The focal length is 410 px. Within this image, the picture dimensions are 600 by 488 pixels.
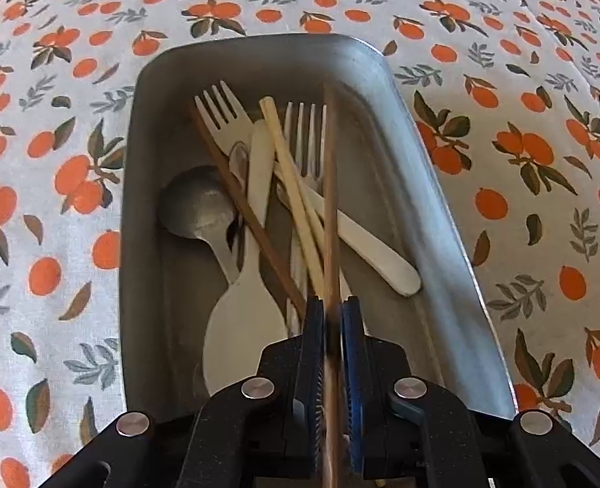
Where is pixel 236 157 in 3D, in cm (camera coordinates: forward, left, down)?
(20.5, 3.3, -4.4)

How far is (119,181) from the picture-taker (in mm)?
207

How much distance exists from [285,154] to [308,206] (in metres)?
0.03

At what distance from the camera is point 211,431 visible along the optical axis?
0.07m

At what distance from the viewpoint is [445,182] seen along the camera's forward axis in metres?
0.22

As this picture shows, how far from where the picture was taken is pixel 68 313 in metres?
0.17

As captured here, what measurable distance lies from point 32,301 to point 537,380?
0.26 metres

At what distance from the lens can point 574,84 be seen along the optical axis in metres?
0.27

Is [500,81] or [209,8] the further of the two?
[209,8]

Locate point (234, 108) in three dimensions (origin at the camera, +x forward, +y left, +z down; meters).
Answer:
(0.208, 0.036, -0.073)

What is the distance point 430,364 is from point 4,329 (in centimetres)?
21.2

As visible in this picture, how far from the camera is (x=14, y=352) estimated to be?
0.16 meters

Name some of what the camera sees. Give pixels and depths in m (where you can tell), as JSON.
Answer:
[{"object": "brown chopstick", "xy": [332, 183]}, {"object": "white spoon", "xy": [240, 327], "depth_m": 0.154}, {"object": "metal tray", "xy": [415, 183], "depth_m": 0.170}, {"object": "metal spoon", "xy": [197, 209], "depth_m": 0.191}]

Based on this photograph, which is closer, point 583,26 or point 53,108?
point 53,108

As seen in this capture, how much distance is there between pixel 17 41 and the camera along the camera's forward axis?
26.7 centimetres

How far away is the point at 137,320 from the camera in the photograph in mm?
134

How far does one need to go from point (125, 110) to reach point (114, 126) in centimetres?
1.4

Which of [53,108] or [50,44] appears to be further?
[50,44]
